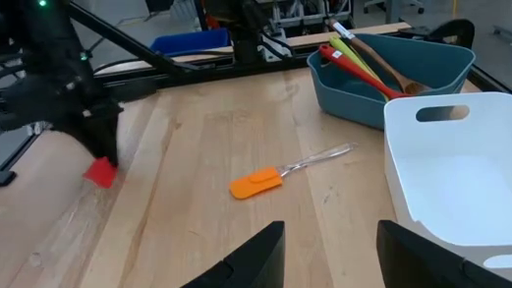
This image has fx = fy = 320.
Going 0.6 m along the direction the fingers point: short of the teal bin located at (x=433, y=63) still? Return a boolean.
false

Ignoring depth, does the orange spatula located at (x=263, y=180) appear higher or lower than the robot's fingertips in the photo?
Higher.

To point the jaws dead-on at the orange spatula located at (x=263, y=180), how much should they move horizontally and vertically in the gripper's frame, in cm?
5.4 cm to the left, 8.0 cm down.

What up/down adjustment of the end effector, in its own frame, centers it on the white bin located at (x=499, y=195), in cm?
7.5 cm down.

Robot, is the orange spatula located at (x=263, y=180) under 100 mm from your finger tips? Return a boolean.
false

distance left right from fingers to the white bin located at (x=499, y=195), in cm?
19.6 cm to the right.

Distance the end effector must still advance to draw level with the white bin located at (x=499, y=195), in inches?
Roughly 8.1 in.

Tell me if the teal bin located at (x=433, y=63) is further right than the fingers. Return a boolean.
true

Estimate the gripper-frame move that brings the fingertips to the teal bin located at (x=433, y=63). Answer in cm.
18.2 cm to the right, 5.1 cm up, 39.1 cm forward.

